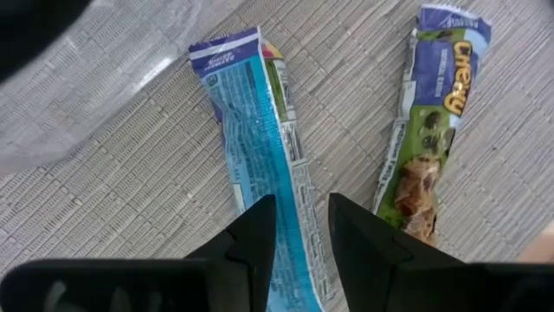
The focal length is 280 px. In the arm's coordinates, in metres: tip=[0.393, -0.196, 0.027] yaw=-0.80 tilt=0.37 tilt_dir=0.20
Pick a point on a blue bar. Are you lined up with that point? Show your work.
Blue bar: pixel (259, 148)
Where the gripper would land: (299, 204)
Gap right in the picture ≈ -0.017 m
Gap up in the picture ≈ 0.023 m
Picture right, in the arm's axes = (cos(yaw), sin(yaw)) = (cos(-0.80), sin(-0.80)) = (0.697, -0.717)
Picture up, in the arm's axes = (-sin(yaw), cos(yaw)) = (0.717, 0.697)
Move = gap right · picture right + gap up · picture up = -0.017 · (0.697, -0.717) + 0.023 · (0.717, 0.697) = (0.005, 0.028) m
Target = tip + move = (0.393, -0.196) + (0.005, 0.028) = (0.398, -0.168) m
Length of the move = √(0.005² + 0.028²) = 0.028 m
Lined up (within 0.02 m)? 0.028 ≥ 0.02, so no
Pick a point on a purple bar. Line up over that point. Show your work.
Purple bar: pixel (429, 130)
Where the gripper would land: (299, 204)
Gap right in the picture ≈ 0.063 m
Gap up in the picture ≈ 0.031 m
Picture right, in the arm's axes = (cos(yaw), sin(yaw)) = (cos(-0.80), sin(-0.80)) = (0.697, -0.717)
Picture up, in the arm's axes = (-sin(yaw), cos(yaw)) = (0.717, 0.697)
Move = gap right · picture right + gap up · picture up = 0.063 · (0.697, -0.717) + 0.031 · (0.717, 0.697) = (0.066, -0.024) m
Target = tip + move = (0.393, -0.196) + (0.066, -0.024) = (0.459, -0.220) m
Length of the move = √(0.066² + (-0.024)²) = 0.070 m
Lined up before the move (within 0.02 m)? 0.070 ≥ 0.02, so no
